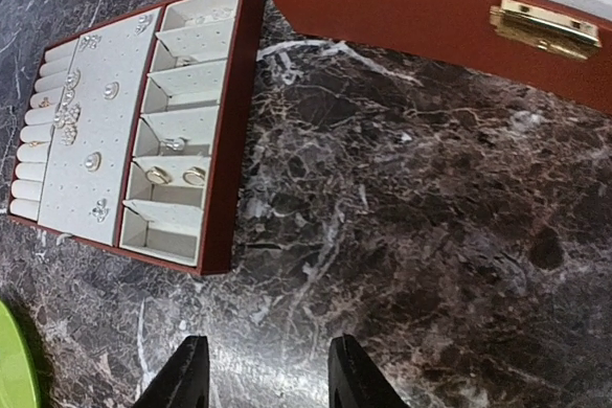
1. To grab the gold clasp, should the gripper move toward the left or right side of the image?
right
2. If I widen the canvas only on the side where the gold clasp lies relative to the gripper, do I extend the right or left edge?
right
